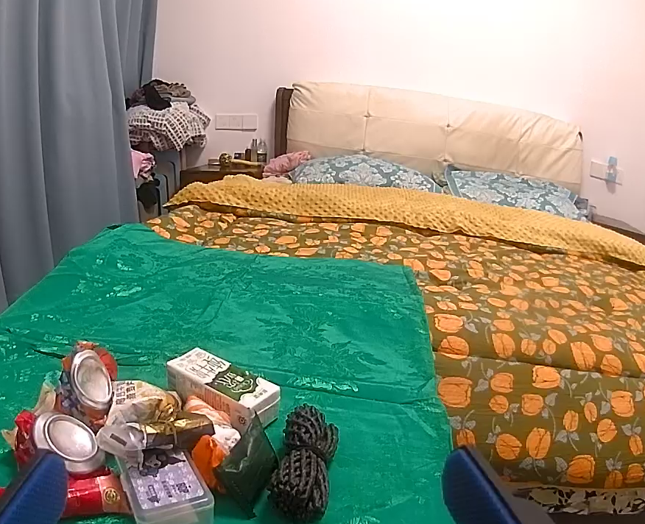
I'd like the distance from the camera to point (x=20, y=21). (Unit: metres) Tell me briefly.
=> Roughly 1.31 m.
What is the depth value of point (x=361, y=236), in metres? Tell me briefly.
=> 1.14 m or so.
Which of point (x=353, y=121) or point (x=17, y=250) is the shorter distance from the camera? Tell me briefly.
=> Closer: point (x=17, y=250)
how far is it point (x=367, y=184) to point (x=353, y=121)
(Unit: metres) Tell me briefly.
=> Just about 0.48 m.
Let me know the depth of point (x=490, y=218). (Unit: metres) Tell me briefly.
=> Point (x=490, y=218) sits about 1.38 m away.
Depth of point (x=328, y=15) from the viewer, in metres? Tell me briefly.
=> Its depth is about 2.36 m.
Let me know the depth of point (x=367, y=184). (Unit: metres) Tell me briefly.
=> About 2.07 m.
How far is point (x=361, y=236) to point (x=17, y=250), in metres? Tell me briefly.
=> About 1.33 m.
